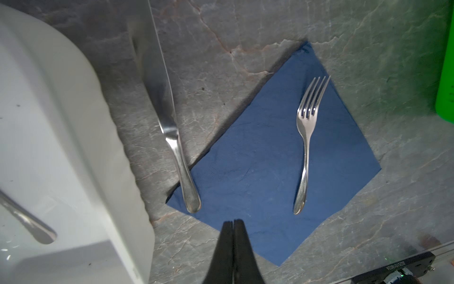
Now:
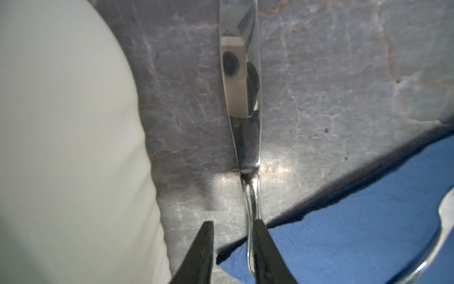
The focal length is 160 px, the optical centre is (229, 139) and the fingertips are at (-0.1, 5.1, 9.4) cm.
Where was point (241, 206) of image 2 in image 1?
[170, 153]
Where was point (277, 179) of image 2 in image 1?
[186, 127]
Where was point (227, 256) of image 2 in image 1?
[171, 194]
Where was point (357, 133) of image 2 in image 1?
[222, 87]
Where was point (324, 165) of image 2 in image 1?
[212, 112]
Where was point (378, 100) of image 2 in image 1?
[225, 65]
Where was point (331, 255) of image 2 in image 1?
[244, 177]
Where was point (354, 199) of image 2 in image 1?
[234, 129]
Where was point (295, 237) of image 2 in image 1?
[214, 169]
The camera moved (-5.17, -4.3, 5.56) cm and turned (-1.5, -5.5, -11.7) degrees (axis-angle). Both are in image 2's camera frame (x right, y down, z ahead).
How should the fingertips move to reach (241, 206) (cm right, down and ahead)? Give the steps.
Same point in image 1: (170, 153)
Lens distortion: small
Without the rotation = (170, 153) rotated by (1.5, 5.5, 11.7) degrees = (186, 138)
Parallax in y = 138 - 206 = -68 px
Pixels from centre = 138 - 139 = -1 px
Depth = (focal length · move down - pixels from centre · move ahead) / parallax = (160 · (-4.3) - (-1) · 5.56) / (-68) = (-688 - (-5.56)) / (-68) = -682.44 / (-68) = 10.0 cm
Right of the camera ≈ 0.8 cm
Down from the camera ≈ 4.0 cm
From the fingertips = (right, down, depth) - fingertips = (0.8, 4.0, 10.0) - (-0.1, 5.1, 9.4) = (0.9, -1.1, 0.6) cm
Would the fingertips close on that exact spot? maybe
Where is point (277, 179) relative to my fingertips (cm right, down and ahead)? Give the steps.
Same point in image 1: (186, 127)
Lens distortion: small
Without the rotation = (186, 127) rotated by (1.5, 5.5, 11.7) degrees = (206, 116)
Parallax in x = 206 - 277 = -71 px
Pixels from centre = 206 - 229 = -23 px
Depth = (focal length · move right - pixels from centre · move ahead) / parallax = (160 · (-5.17) - (-23) · 5.56) / (-71) = (-827.2 - (-127.88)) / (-71) = -699.32 / (-71) = 9.8 cm
Right of the camera ≈ 3.0 cm
Down from the camera ≈ 2.3 cm
From the fingertips = (right, down, depth) - fingertips = (3.0, 2.3, 9.8) - (-0.1, 5.1, 9.4) = (3.1, -2.8, 0.4) cm
Would the fingertips close on that exact spot? no
